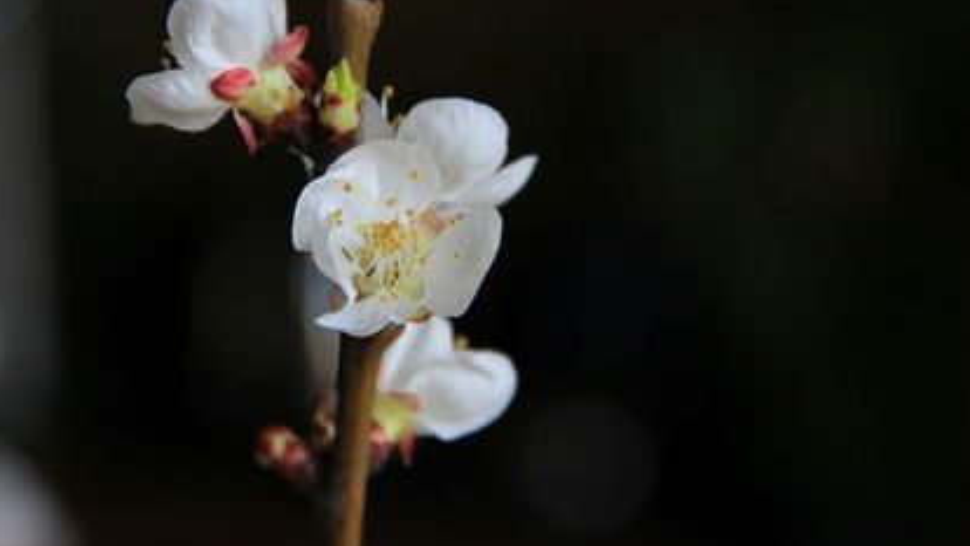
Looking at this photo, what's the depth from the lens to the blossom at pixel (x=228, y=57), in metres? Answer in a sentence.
The camera sees the blossom at pixel (x=228, y=57) at a depth of 0.27 m.
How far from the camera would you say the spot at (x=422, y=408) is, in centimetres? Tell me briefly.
The spot at (x=422, y=408) sits 28 cm from the camera.
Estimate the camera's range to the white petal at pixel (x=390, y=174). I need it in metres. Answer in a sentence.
In camera coordinates, the white petal at pixel (x=390, y=174) has a depth of 0.26 m.
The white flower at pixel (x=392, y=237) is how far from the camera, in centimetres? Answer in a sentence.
The white flower at pixel (x=392, y=237) sits 27 cm from the camera.
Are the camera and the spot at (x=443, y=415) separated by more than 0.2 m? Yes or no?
yes
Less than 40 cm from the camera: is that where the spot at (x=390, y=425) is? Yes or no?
yes
